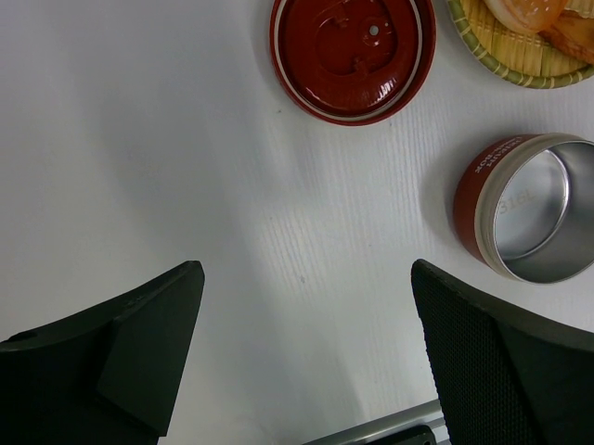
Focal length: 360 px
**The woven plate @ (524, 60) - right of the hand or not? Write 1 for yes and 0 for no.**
1

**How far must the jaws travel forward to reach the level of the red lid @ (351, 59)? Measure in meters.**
~0.176 m

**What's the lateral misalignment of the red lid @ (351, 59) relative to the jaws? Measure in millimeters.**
right 33 mm

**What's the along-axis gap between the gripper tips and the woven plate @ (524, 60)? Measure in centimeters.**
~18.7 cm

